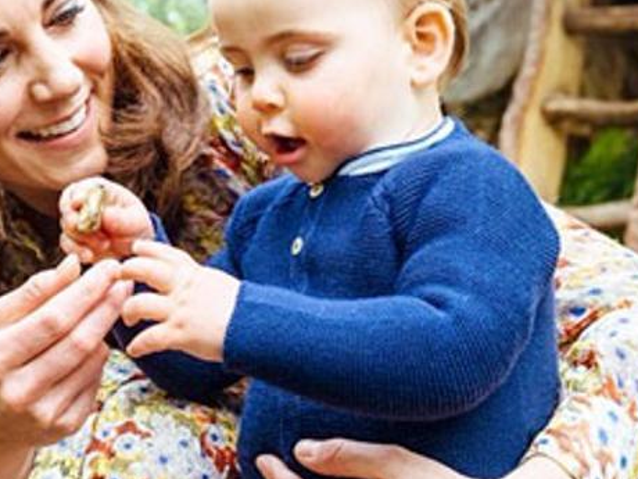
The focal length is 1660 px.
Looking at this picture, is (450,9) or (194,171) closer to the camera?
(450,9)

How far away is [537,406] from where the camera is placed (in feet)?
5.45

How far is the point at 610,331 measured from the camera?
181 centimetres

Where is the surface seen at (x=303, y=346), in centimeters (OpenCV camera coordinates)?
(-1, 9, 138)

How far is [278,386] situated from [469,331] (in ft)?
0.55

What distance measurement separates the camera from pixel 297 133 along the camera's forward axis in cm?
156

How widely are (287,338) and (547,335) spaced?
0.38 m

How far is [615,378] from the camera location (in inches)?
68.5

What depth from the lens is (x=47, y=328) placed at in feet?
4.91

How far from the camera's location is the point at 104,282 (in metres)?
1.48

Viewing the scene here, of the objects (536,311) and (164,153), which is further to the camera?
(164,153)

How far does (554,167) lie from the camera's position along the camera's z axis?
5.50 m

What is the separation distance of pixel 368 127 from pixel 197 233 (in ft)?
1.89

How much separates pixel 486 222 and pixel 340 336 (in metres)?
0.18

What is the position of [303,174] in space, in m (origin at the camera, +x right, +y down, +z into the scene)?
(-0.02, -0.06, 1.61)

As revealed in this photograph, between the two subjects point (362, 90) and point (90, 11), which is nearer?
point (362, 90)

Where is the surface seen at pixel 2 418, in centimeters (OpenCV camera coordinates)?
(-30, 17, 158)

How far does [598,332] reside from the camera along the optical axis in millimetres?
1810

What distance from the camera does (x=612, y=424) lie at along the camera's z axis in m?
1.68

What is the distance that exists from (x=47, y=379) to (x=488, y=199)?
433mm

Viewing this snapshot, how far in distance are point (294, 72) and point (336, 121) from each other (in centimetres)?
6
